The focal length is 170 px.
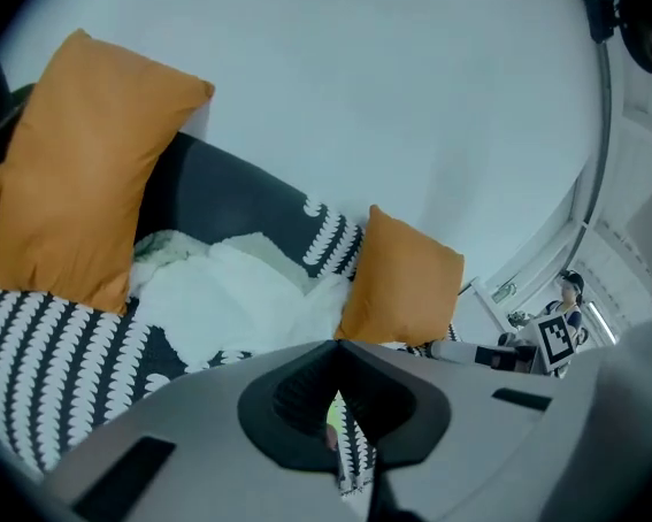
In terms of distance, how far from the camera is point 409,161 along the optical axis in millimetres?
438

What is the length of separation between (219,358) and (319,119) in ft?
1.91

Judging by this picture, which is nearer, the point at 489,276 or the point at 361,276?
the point at 361,276

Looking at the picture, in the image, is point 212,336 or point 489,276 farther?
point 489,276

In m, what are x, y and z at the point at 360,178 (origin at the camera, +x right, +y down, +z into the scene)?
(0.098, -0.238, 0.465)

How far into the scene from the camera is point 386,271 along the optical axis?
44.5cm

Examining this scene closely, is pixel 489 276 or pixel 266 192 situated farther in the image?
pixel 489 276

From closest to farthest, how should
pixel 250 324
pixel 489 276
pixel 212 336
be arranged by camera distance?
pixel 212 336 < pixel 250 324 < pixel 489 276

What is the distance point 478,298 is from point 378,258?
3.314 feet

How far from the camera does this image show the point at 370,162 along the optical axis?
0.44 meters

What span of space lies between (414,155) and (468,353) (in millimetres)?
513

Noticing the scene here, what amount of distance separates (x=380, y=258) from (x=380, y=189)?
0.22 metres

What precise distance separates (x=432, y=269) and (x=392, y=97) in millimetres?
530

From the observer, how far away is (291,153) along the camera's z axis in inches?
15.74

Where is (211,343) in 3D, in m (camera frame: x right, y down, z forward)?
(-0.230, 0.165, 0.299)

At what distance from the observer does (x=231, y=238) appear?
0.39 metres

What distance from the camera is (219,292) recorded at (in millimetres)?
343

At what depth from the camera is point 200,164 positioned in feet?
1.06

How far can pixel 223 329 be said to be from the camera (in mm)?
322

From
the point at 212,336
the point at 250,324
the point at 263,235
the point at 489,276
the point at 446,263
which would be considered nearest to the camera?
the point at 212,336

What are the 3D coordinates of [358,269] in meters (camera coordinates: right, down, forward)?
(0.087, 0.024, 0.463)

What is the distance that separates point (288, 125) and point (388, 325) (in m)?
0.58

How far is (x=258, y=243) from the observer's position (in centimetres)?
41.1
